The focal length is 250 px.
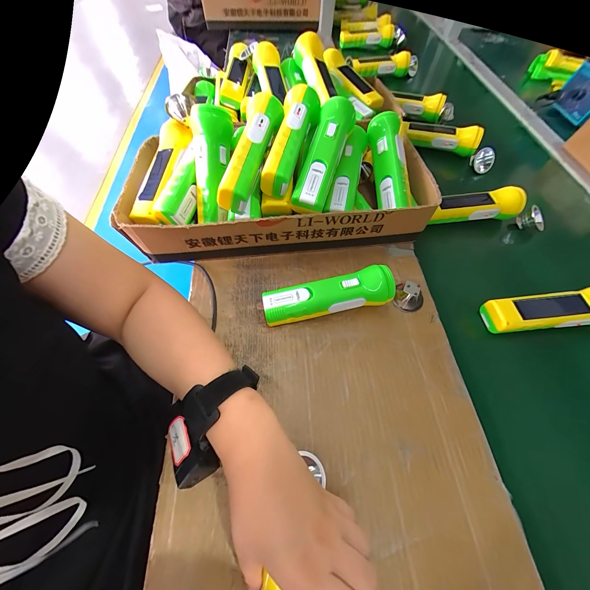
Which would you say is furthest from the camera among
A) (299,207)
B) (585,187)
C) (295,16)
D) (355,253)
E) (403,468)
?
(295,16)

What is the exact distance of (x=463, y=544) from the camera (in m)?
0.224

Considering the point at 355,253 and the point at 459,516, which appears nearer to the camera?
the point at 459,516

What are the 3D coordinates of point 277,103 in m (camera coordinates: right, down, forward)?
(-0.023, -0.253, 0.329)

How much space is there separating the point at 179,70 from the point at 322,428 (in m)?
1.568

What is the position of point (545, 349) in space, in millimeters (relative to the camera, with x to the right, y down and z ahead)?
(355, 77, 353)

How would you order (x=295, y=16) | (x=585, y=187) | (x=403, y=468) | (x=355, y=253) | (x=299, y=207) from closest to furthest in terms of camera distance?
(x=403, y=468), (x=299, y=207), (x=355, y=253), (x=585, y=187), (x=295, y=16)

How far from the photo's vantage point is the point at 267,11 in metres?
0.771

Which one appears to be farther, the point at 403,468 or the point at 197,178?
the point at 197,178

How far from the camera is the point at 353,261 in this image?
0.385m

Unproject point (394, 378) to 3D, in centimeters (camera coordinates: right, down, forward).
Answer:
(11.9, 9.9, 29.7)

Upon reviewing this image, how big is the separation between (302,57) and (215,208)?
0.347 metres

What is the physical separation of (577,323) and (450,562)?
318mm

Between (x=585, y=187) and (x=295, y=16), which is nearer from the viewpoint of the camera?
(x=585, y=187)

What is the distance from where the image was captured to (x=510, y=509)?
0.236 meters

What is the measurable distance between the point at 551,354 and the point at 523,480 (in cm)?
18.1

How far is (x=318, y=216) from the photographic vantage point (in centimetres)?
31.8

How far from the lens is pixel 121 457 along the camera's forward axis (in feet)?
0.929

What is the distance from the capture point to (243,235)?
0.333m

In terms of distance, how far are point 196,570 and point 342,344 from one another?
0.249 metres

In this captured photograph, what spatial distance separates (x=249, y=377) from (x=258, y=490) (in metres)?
0.087

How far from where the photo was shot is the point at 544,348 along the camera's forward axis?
0.353 meters

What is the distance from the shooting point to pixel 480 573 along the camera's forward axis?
0.216 metres
